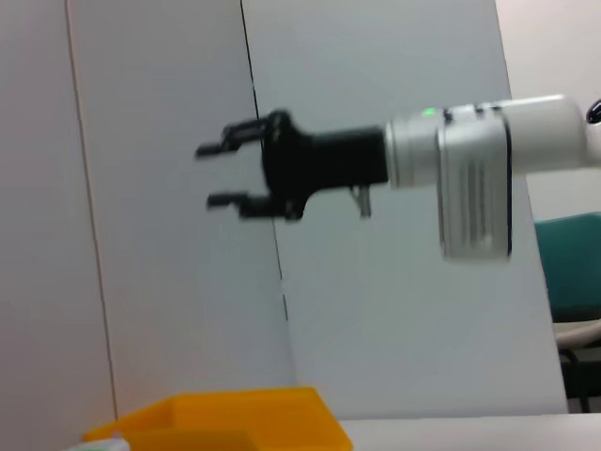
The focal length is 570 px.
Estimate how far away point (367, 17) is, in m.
0.899
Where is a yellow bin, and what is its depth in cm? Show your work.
Location: (288, 418)
Edges: (119, 419), (334, 419)
Apparent size = 334 − 119 = 215 px
Physical size ≈ 21.8 cm
Distance from the camera = focal length × physical size / apparent size = 570 × 21.8 / 215 = 57.8 cm
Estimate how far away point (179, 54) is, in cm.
79.9
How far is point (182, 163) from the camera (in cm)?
76.5
